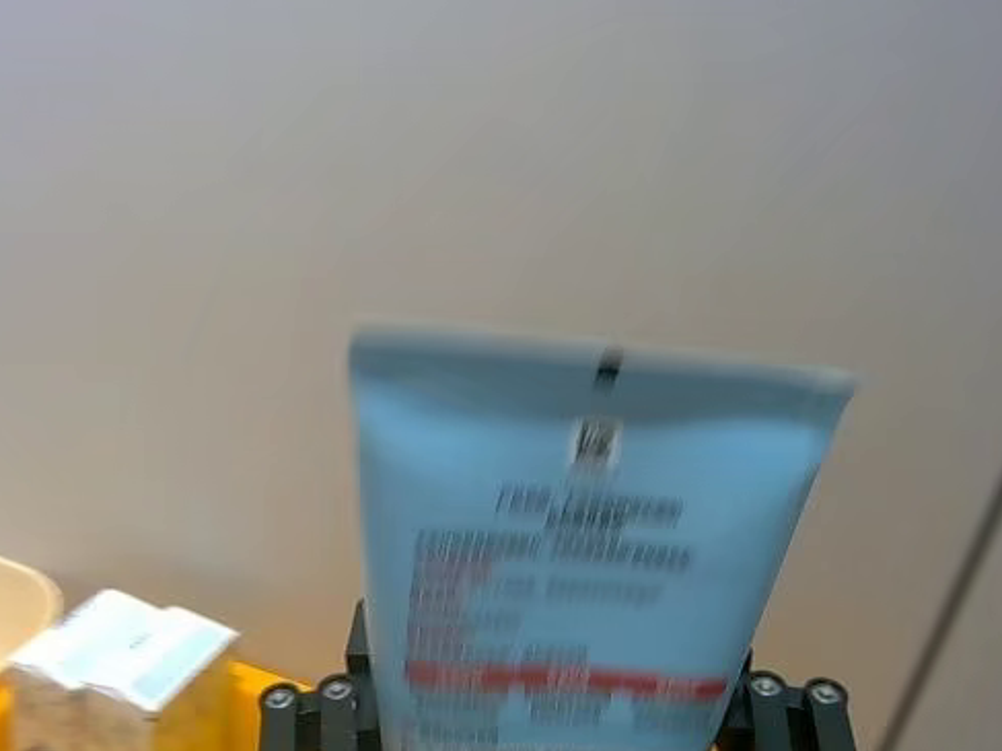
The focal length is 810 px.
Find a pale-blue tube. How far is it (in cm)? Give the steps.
Position in the image: (581, 509)
Edges: (367, 569), (776, 569)
Size in pixels = 776 - 367 = 409 px
Real size ≈ 6.7 cm
Depth = focal length × real size / size in pixels = 810 × 6.7 / 409 = 13.3 cm
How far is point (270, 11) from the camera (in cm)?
29.2
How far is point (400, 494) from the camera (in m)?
0.12
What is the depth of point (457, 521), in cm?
12.4
